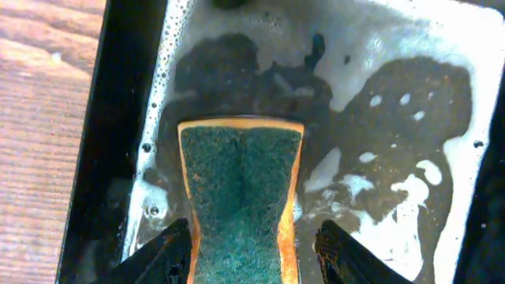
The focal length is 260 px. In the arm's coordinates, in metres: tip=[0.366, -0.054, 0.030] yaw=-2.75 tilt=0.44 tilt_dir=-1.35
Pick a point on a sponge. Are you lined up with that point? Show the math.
Sponge: at (239, 150)
Spot straight below the gripper: (251, 226)
Gap right in the picture: about -0.005 m
Gap up in the picture: about 0.030 m
Picture right, in the arm's axes = (cos(yaw), sin(yaw)) = (cos(-2.75), sin(-2.75)) = (-0.924, -0.382)
Picture up, in the arm's axes = (-sin(yaw), cos(yaw)) = (0.382, -0.924)
Move = gap right * picture right + gap up * picture up = -0.005 * (-0.924, -0.382) + 0.030 * (0.382, -0.924) = (0.016, -0.026) m
New position = tip + move = (0.366, -0.054) + (0.016, -0.026) = (0.382, -0.080) m
Length of the move = sqrt(0.016^2 + (-0.026)^2) = 0.031 m
Lined up (within 0.02 m)? 0.031 >= 0.02, so no
